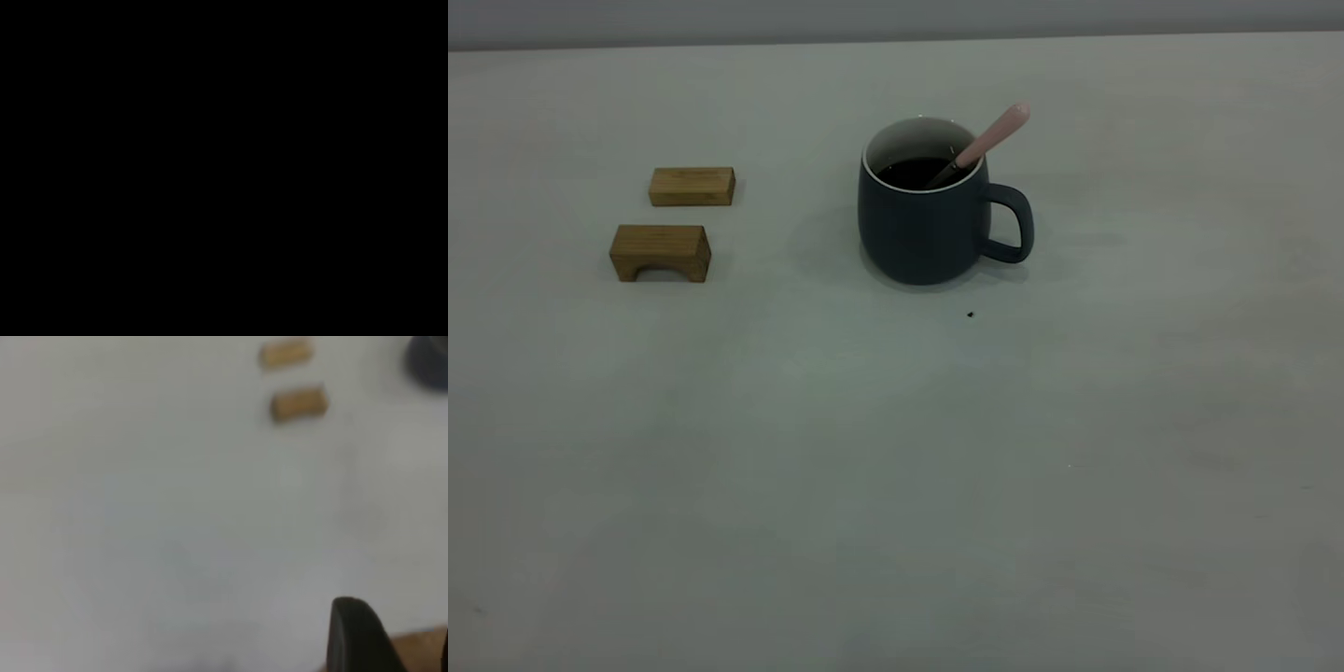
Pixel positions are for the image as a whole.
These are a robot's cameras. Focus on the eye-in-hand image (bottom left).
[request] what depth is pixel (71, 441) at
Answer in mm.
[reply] 627
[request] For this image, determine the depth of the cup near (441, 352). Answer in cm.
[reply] 57.9
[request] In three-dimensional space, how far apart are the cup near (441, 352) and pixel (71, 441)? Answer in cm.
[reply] 44.3
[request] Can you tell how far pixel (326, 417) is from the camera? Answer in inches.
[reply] 24.6
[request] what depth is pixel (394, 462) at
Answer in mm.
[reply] 604
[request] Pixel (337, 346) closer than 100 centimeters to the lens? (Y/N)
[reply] Y.
